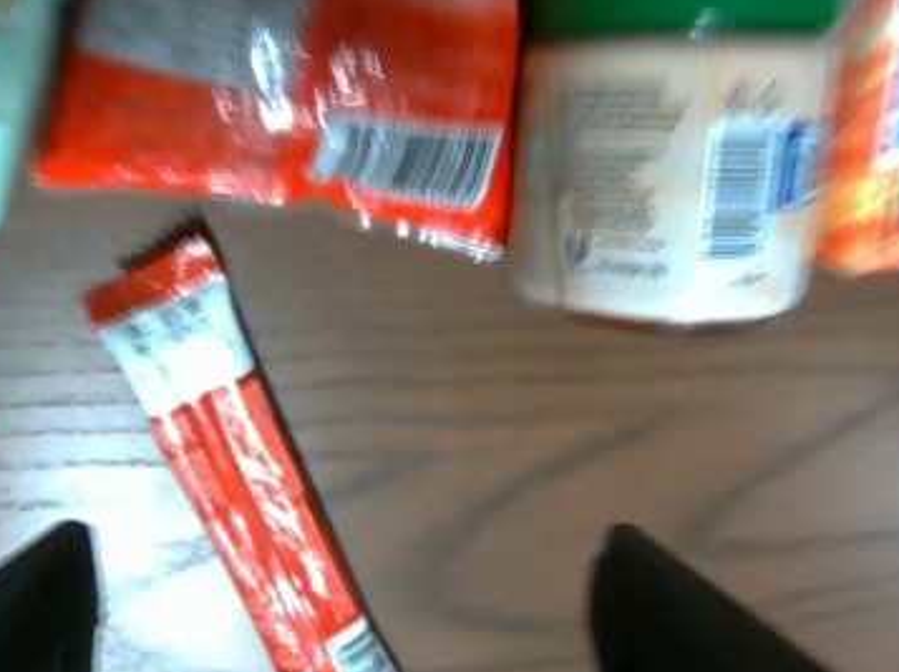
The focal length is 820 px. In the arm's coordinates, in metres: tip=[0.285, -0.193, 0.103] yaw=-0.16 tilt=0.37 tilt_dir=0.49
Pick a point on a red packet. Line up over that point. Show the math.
Red packet: pixel (167, 320)
Where the gripper would land: (199, 320)
Gap right in the image ≈ -0.008 m
Gap up in the image ≈ 0.000 m
Image right, in the arm's axes = (cos(yaw), sin(yaw)) = (cos(-0.16), sin(-0.16)) = (0.987, -0.159)
Image up, in the arm's axes = (-sin(yaw), cos(yaw)) = (0.159, 0.987)
Move = gap right · image right + gap up · image up = -0.008 · (0.987, -0.159) + 0.000 · (0.159, 0.987) = (-0.008, 0.001) m
Goal = tip + move = (0.285, -0.193) + (-0.008, 0.001) = (0.277, -0.192) m
Distance to move = √((-0.008)² + 0.001²) = 0.008 m
Lined up to begin with (within 0.02 m)? 0.008 < 0.02, so yes
